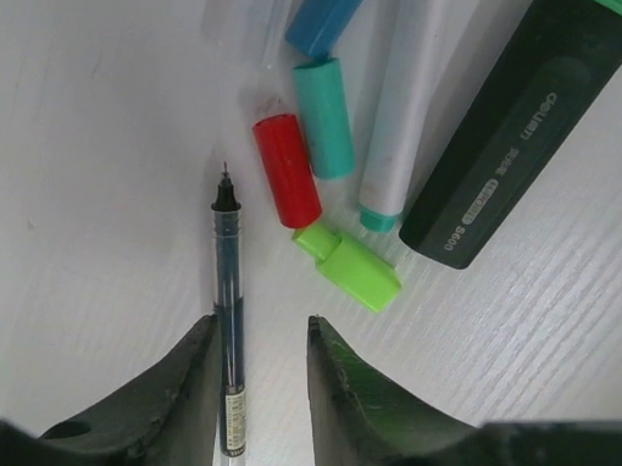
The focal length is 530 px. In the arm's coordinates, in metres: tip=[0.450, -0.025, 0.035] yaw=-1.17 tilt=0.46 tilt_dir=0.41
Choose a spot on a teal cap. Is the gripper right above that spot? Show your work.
Teal cap: at (317, 75)
Where the gripper would land: (263, 289)
Gap right in the picture ≈ 0.015 m
Gap up in the picture ≈ 0.066 m
Picture right, in the arm's axes = (cos(yaw), sin(yaw)) = (cos(-1.17), sin(-1.17)) = (0.390, -0.921)
Picture up, in the arm's axes = (-sin(yaw), cos(yaw)) = (0.921, 0.390)
Move = gap right × picture right + gap up × picture up = 0.015 × (0.390, -0.921) + 0.066 × (0.921, 0.390) = (0.067, 0.012) m
Goal = tip + move = (0.450, -0.025) + (0.067, 0.012) = (0.517, -0.013) m
Distance to move = √(0.067² + 0.012²) = 0.068 m
Lined up (within 0.02 m)? 0.068 ≥ 0.02, so no
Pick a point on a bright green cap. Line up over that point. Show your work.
Bright green cap: at (350, 266)
Where the gripper would land: (263, 289)
Gap right in the picture ≈ 0.026 m
Gap up in the picture ≈ 0.013 m
Picture right, in the arm's axes = (cos(yaw), sin(yaw)) = (cos(-1.17), sin(-1.17)) = (0.390, -0.921)
Picture up, in the arm's axes = (-sin(yaw), cos(yaw)) = (0.921, 0.390)
Move = gap right × picture right + gap up × picture up = 0.026 × (0.390, -0.921) + 0.013 × (0.921, 0.390) = (0.022, -0.019) m
Goal = tip + move = (0.450, -0.025) + (0.022, -0.019) = (0.472, -0.044) m
Distance to move = √(0.022² + (-0.019)²) = 0.029 m
Lined up already (within 0.02 m)? 0.029 ≥ 0.02, so no
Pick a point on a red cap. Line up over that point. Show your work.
Red cap: at (278, 133)
Where the gripper would land: (263, 289)
Gap right in the picture ≈ 0.004 m
Gap up in the picture ≈ 0.051 m
Picture right, in the arm's axes = (cos(yaw), sin(yaw)) = (cos(-1.17), sin(-1.17)) = (0.390, -0.921)
Picture up, in the arm's axes = (-sin(yaw), cos(yaw)) = (0.921, 0.390)
Move = gap right × picture right + gap up × picture up = 0.004 × (0.390, -0.921) + 0.051 × (0.921, 0.390) = (0.049, 0.016) m
Goal = tip + move = (0.450, -0.025) + (0.049, 0.016) = (0.499, -0.009) m
Distance to move = √(0.049² + 0.016²) = 0.052 m
Lined up already (within 0.02 m)? 0.052 ≥ 0.02, so no
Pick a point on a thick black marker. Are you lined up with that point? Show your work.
Thick black marker: at (579, 29)
Where the gripper would land: (263, 289)
Gap right in the picture ≈ 0.075 m
Gap up in the picture ≈ 0.077 m
Picture right, in the arm's axes = (cos(yaw), sin(yaw)) = (cos(-1.17), sin(-1.17)) = (0.390, -0.921)
Picture up, in the arm's axes = (-sin(yaw), cos(yaw)) = (0.921, 0.390)
Move = gap right × picture right + gap up × picture up = 0.075 × (0.390, -0.921) + 0.077 × (0.921, 0.390) = (0.100, -0.039) m
Goal = tip + move = (0.450, -0.025) + (0.100, -0.039) = (0.550, -0.064) m
Distance to move = √(0.100² + (-0.039)²) = 0.107 m
Lined up (within 0.02 m)? 0.107 ≥ 0.02, so no
